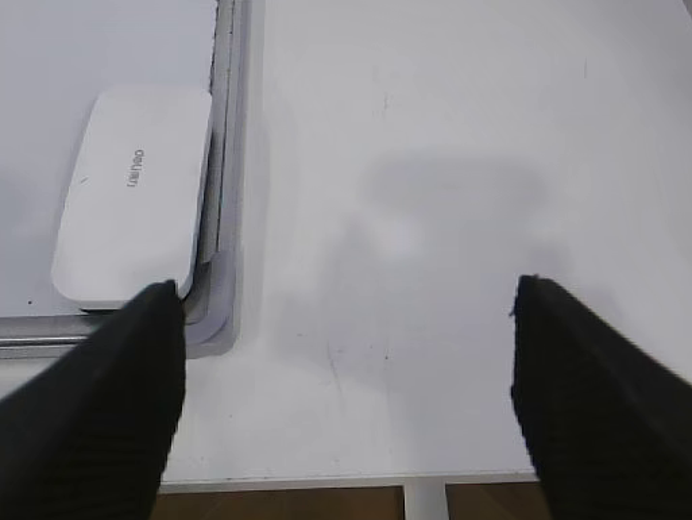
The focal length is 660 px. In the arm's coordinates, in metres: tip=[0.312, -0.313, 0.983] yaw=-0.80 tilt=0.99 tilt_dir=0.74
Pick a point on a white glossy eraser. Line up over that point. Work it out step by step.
White glossy eraser: at (130, 222)
Spot straight below the gripper: (318, 489)
Gap right in the image ≈ -0.090 m
Gap up in the image ≈ 0.110 m
Image right, in the arm's axes = (cos(yaw), sin(yaw)) = (cos(-0.80), sin(-0.80)) = (0.697, -0.717)
Image up, in the arm's axes = (-sin(yaw), cos(yaw)) = (0.717, 0.697)
Move = gap right × image right + gap up × image up = -0.090 × (0.697, -0.717) + 0.110 × (0.717, 0.697) = (0.016, 0.141) m
Goal = tip + move = (0.312, -0.313) + (0.016, 0.141) = (0.328, -0.172) m
Distance to move = √(0.016² + 0.141²) = 0.142 m
Already lined up (within 0.02 m)? 0.142 ≥ 0.02, so no
